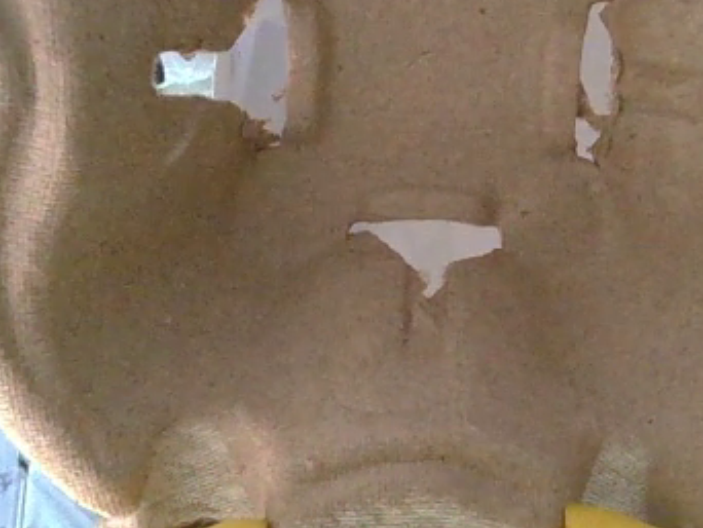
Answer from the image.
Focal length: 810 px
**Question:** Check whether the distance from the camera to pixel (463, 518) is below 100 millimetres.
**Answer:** Yes

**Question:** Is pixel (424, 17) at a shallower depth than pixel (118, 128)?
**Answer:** No

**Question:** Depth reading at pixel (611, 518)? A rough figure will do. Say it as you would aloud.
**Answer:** Eighty-five millimetres

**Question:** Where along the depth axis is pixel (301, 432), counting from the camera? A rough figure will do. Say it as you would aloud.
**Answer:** Ninety-two millimetres

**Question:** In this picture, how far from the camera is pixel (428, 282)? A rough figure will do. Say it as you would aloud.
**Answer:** One hundred ten millimetres

